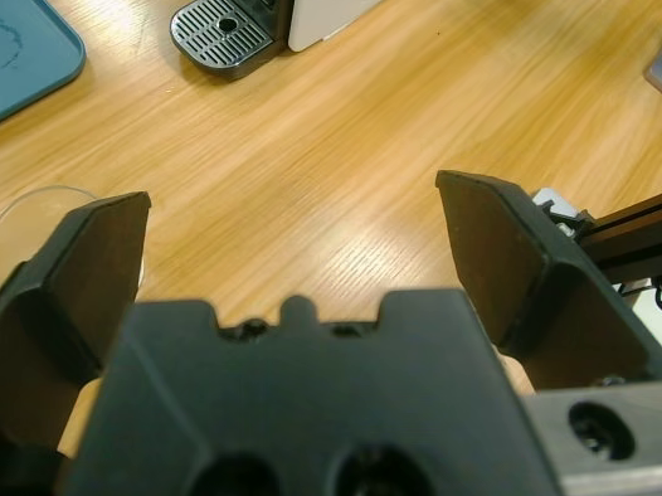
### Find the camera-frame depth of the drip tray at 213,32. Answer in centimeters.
35.7

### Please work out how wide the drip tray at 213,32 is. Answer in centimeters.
8.9

